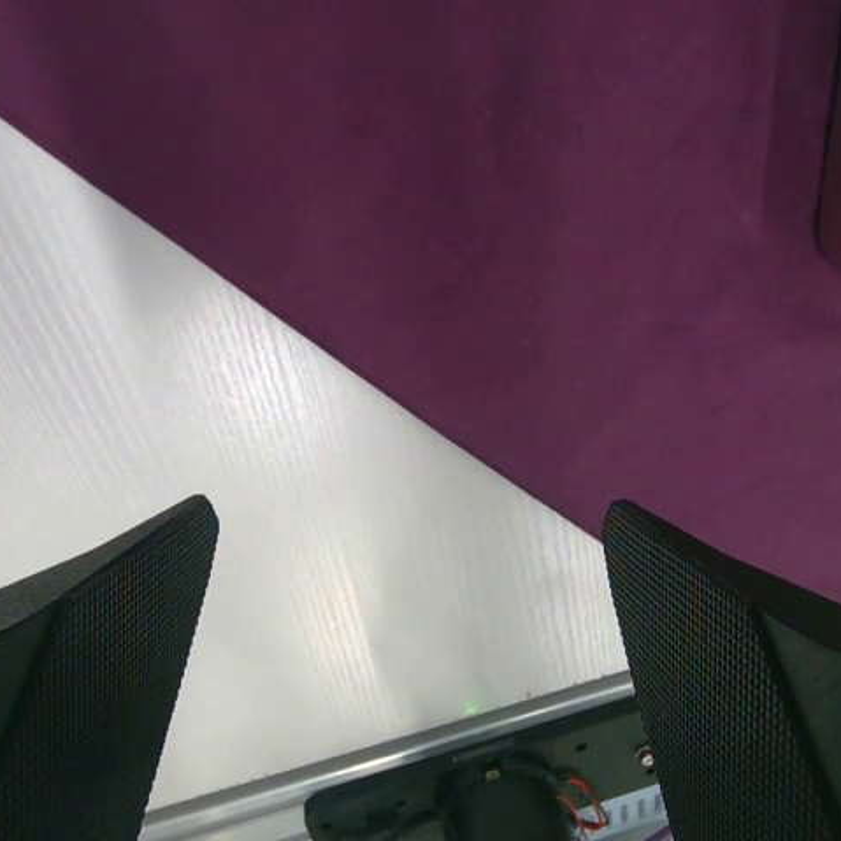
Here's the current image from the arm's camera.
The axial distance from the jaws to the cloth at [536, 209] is 5 inches.
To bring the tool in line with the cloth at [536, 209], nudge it right.
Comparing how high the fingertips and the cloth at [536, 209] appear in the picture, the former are lower.
